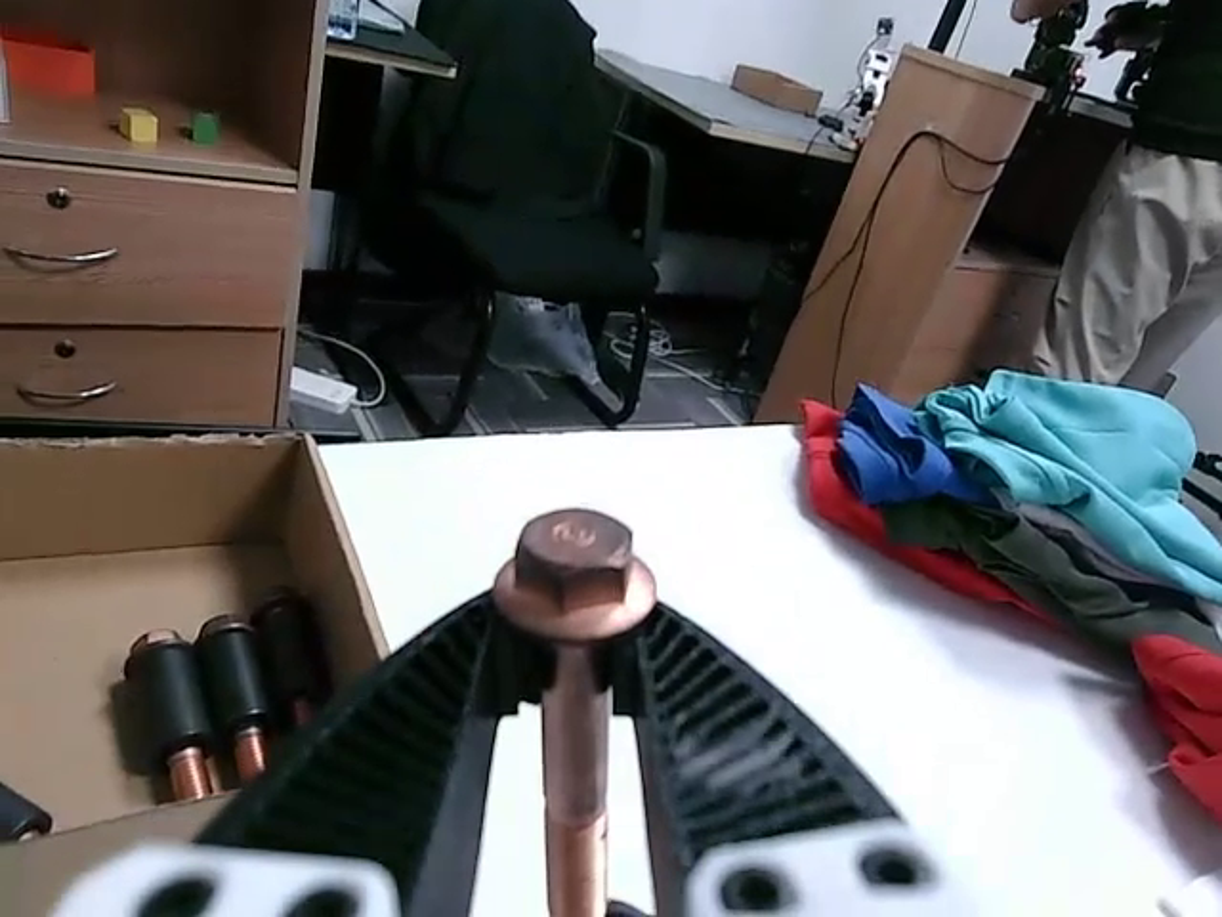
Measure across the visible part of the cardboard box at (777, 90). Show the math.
Physical span ~ 28.0 cm
Edges: (733, 73), (818, 107)
Apparent span = sqrt((818 - 733)**2 + (107 - 73)**2) = 92 px
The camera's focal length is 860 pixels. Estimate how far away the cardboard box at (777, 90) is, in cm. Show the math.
Depth = focal length * physical span / apparent span = 860 * 28.0 / 92 = 261.7 cm
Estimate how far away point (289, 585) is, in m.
0.332
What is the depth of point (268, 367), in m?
1.199
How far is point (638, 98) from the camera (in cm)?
229.6
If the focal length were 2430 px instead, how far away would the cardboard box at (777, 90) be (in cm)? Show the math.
Depth = focal length * physical span / apparent span = 2430 * 28.0 / 92 = 739.6 cm
